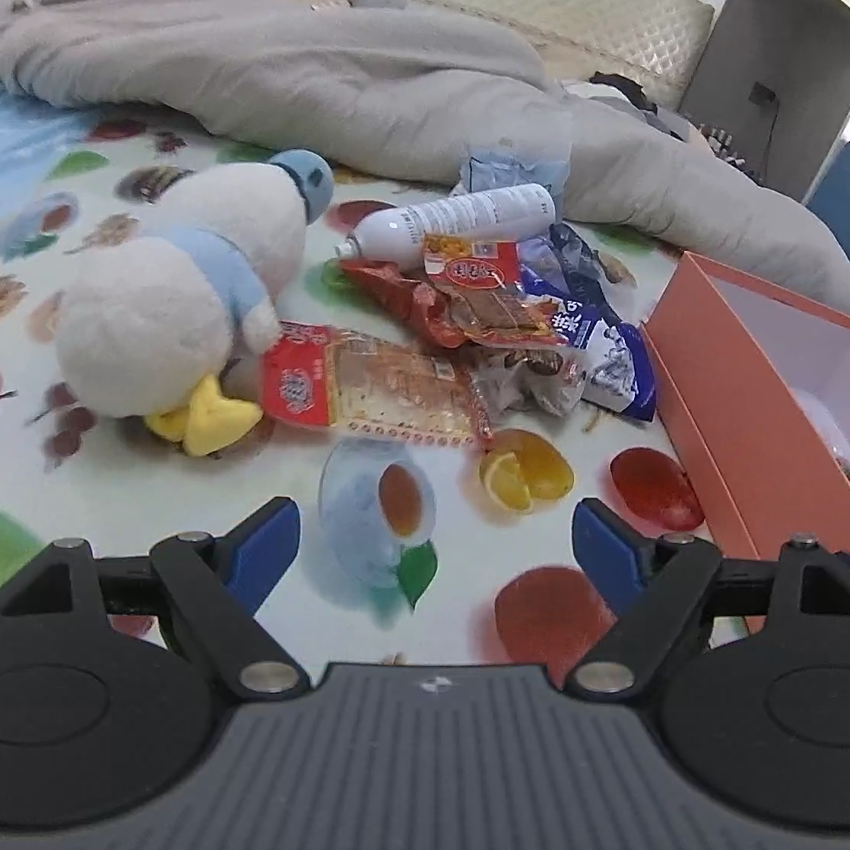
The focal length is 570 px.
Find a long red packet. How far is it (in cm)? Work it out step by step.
Pixel: (370, 393)
Opposite edges: (261, 367), (484, 407)
Apparent size = √((484 - 261)² + (407 - 367)²) = 227 px
True size ≈ 15.8 cm
Distance = focal length × true size / apparent size = 570 × 15.8 / 227 = 39.7 cm
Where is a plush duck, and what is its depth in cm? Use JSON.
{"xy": [180, 300], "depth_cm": 26.3}
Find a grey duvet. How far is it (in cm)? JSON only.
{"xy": [302, 72], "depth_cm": 59.1}
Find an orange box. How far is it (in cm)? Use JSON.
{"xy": [727, 431], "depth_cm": 39.0}
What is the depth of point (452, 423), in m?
0.39
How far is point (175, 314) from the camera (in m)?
0.26
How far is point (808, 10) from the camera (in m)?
1.47
